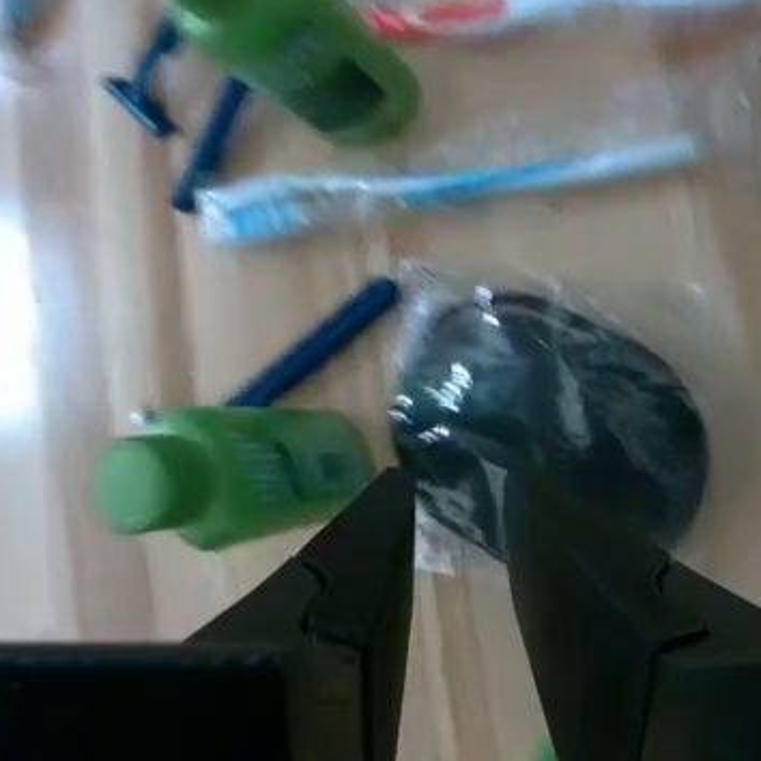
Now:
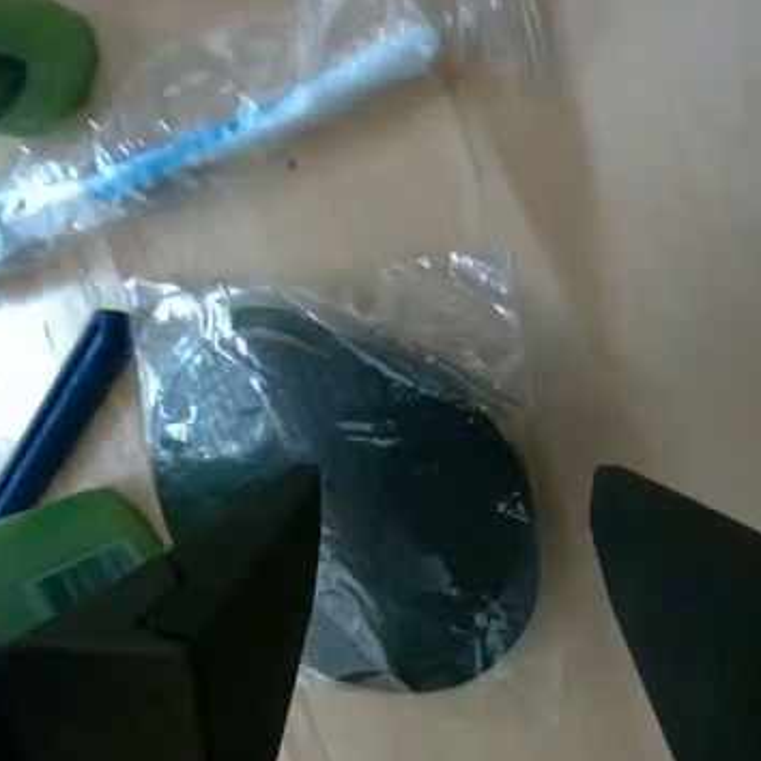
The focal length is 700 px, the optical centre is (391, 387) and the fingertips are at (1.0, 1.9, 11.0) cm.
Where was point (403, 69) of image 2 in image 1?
[670, 162]
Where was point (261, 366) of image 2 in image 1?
[514, 334]
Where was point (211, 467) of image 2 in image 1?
[459, 400]
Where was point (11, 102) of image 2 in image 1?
[361, 119]
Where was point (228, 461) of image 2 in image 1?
[476, 397]
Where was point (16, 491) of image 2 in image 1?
[268, 392]
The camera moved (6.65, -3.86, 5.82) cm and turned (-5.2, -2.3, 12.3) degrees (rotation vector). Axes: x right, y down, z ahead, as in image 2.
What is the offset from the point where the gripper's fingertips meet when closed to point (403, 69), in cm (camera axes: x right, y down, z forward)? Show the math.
Match in image 1: (670, 162)
Lens distortion: small
Without the rotation = (670, 162) rotated by (5.2, 2.3, -12.3) degrees = (650, 24)
Shift in x = 650 - 403 = 247 px
Pixels from centre = 650 - 391 = 259 px
Depth = (focal length * move right - pixels from centre * move ahead) / shift = (700 * 6.65 - 259 * 5.82) / 247 = (4655 - 1507.38) / 247 = 3147.62 / 247 = 12.7 cm
Right of the camera = (x - centre x) * depth / focal length = (403 - 391) * 12.7 / 700 = 0.2 cm
Down from the camera = (y - centre y) * depth / focal length = (69 - 387) * 12.7 / 700 = -5.8 cm
From the fingertips = (right, down, depth) - fingertips = (0.2, -5.8, 12.7) - (1.0, 1.9, 11.0) = (-0.8, -7.7, 1.7) cm
Would closing now pinch that exact spot? no
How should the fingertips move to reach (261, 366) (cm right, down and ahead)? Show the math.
Match in image 1: (514, 334)
Lens distortion: small
Without the rotation = (514, 334) rotated by (5.2, 2.3, -12.3) degrees = (523, 241)
Shift in x = 523 - 261 = 262 px
Pixels from centre = 523 - 391 = 132 px
Depth = (focal length * move right - pixels from centre * move ahead) / shift = (700 * 6.65 - 132 * 5.82) / 262 = (4655 - 768.24) / 262 = 3886.76 / 262 = 14.8 cm
Right of the camera = (x - centre x) * depth / focal length = (261 - 391) * 14.8 / 700 = -2.7 cm
Down from the camera = (y - centre y) * depth / focal length = (366 - 387) * 14.8 / 700 = -0.4 cm
From the fingertips = (right, down, depth) - fingertips = (-2.7, -0.4, 14.8) - (1.0, 1.9, 11.0) = (-3.7, -2.3, 3.8) cm
Would closing now pinch that exact spot? no
